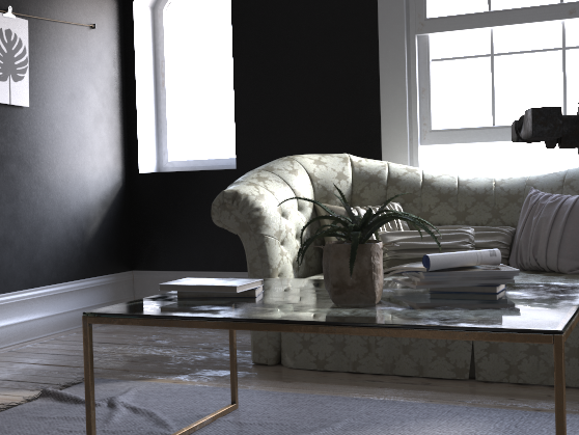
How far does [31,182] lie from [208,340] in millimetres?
1562

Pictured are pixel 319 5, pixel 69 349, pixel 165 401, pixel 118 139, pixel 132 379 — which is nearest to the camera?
pixel 165 401

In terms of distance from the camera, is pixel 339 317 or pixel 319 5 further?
pixel 319 5

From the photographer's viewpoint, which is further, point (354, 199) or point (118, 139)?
point (118, 139)

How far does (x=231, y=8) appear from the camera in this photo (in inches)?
263

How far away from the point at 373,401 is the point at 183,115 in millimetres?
3789

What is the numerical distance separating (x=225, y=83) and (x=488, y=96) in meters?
2.08

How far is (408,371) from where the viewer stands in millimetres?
4529

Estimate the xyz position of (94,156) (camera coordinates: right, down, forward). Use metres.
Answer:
(-1.42, -0.45, 6.62)

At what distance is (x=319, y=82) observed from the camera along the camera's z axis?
21.1 feet

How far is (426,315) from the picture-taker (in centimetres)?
268

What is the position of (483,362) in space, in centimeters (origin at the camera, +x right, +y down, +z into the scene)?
(90, 68, 441)

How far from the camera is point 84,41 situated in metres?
6.52

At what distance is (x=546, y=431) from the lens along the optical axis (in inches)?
138

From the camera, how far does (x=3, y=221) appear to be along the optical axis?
567 cm

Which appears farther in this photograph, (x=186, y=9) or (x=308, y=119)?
(x=186, y=9)

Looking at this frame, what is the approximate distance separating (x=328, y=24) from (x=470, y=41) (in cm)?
99

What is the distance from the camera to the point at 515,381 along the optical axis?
434cm

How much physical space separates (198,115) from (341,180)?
203 cm

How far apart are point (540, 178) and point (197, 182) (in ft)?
8.40

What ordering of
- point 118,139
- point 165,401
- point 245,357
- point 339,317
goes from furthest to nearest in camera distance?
point 118,139
point 245,357
point 165,401
point 339,317

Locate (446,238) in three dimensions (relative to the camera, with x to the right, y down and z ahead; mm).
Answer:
(845, 112, 5066)

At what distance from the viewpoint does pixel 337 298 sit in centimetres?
293
